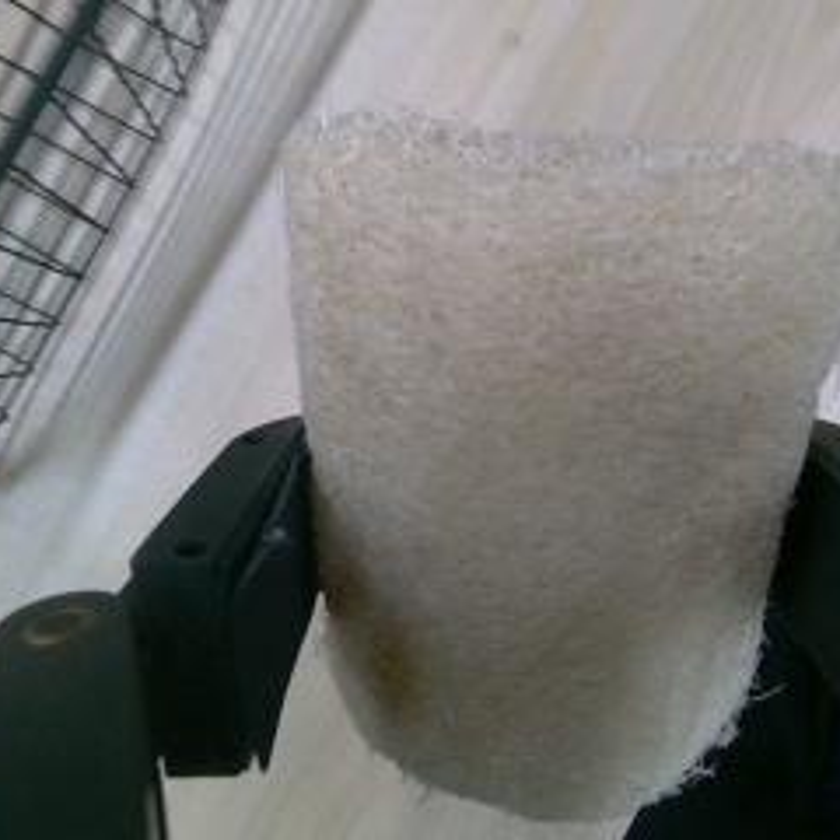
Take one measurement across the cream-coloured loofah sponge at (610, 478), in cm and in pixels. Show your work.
Physical size ≈ 5.0 cm
Edge pixels: (315, 454), (790, 493)
Apparent size = √((790 − 315)² + (493 − 454)²) = 477 px
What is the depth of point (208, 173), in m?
0.197
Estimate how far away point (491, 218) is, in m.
0.061
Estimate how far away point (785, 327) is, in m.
0.066
